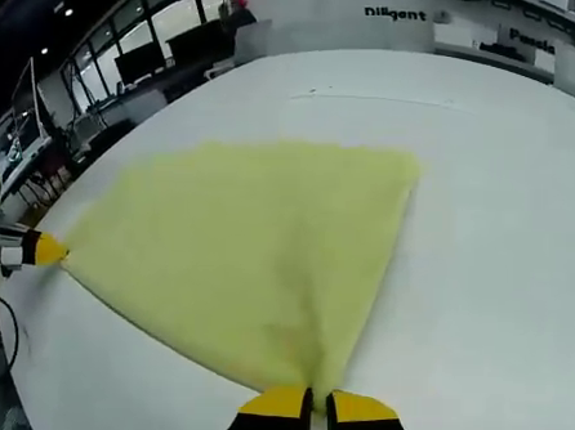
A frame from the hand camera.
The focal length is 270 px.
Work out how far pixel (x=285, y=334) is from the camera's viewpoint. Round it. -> Pixel (x=285, y=334) is at a depth of 13 cm.
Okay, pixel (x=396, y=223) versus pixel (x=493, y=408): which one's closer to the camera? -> Of pixel (x=396, y=223) and pixel (x=493, y=408), the lower depth value goes to pixel (x=493, y=408).
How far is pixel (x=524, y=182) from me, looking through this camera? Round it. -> Relative to the camera, pixel (x=524, y=182) sits at a depth of 19 cm.
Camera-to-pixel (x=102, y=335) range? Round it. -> Looking through the camera, pixel (x=102, y=335) is about 16 cm away.
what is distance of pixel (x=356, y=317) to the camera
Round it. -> The range from the camera to pixel (x=356, y=317) is 13 cm.
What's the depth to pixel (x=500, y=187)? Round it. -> The distance from the camera to pixel (x=500, y=187) is 19 cm.
